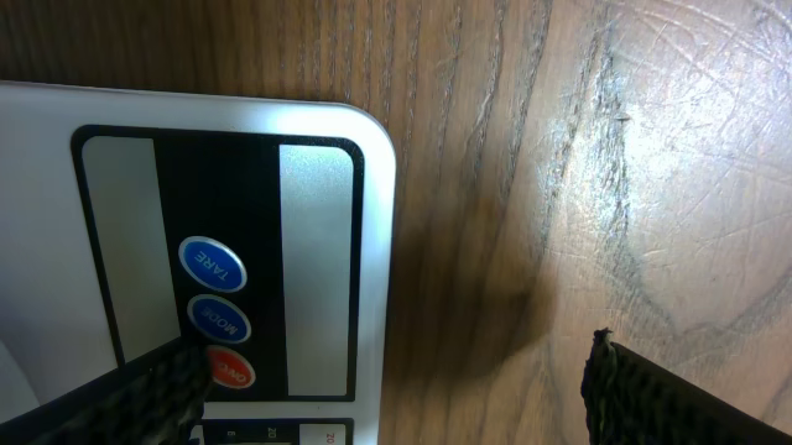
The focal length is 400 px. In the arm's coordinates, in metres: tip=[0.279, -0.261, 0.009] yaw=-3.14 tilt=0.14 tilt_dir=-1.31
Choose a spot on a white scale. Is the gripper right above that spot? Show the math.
White scale: at (196, 205)
Where the gripper would land: (397, 319)
Offset right in the image ≈ -0.041 m
Offset up in the image ≈ 0.039 m
Image right, in the arm's axes = (cos(yaw), sin(yaw)) = (cos(-3.14), sin(-3.14)) = (-1.000, -0.002)
Image up, in the arm's axes = (-sin(yaw), cos(yaw)) = (0.002, -1.000)
Move = offset right · image right + offset up · image up = -0.041 · (-1.000, -0.002) + 0.039 · (0.002, -1.000) = (0.041, -0.039) m
Target = tip + move = (0.279, -0.261) + (0.041, -0.039) = (0.320, -0.300) m
Length of the move = √(0.041² + (-0.039)²) = 0.057 m
Lined up (within 0.02 m)? 0.057 ≥ 0.02, so no
